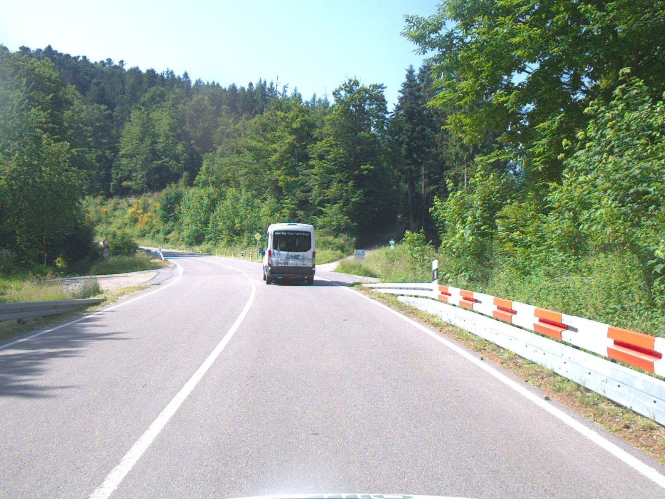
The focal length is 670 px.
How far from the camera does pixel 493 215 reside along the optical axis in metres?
19.7

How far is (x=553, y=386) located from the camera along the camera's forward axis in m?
7.52

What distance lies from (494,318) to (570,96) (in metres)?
9.35

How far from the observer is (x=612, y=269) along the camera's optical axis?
36.7 feet

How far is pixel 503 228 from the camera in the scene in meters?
17.8

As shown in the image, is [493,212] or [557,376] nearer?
[557,376]

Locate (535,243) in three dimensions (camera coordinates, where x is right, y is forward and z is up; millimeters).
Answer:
(4471, 14796, 123)

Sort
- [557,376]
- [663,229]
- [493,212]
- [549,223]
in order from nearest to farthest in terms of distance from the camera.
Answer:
[557,376]
[663,229]
[549,223]
[493,212]

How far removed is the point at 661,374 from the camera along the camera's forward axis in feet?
19.8

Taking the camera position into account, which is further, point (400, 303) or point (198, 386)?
point (400, 303)

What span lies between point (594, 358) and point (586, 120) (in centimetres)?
1046

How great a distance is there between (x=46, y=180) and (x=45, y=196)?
5.98 feet

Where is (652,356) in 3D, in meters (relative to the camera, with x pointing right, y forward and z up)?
(2.93, 6.19, -0.93)

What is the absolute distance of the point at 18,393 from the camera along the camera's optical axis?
7280 millimetres

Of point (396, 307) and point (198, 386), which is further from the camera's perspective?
point (396, 307)

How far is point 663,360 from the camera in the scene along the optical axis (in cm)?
596

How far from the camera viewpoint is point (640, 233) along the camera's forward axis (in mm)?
11786

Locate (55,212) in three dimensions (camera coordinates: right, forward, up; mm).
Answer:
(-23230, 56065, 2986)

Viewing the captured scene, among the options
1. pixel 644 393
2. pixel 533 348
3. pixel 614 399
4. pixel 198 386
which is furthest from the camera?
pixel 533 348

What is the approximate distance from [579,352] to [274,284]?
2070 centimetres

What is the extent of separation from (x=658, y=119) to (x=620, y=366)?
724 centimetres

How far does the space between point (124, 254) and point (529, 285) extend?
53567mm

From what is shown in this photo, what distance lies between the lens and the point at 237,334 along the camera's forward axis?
11.8 metres
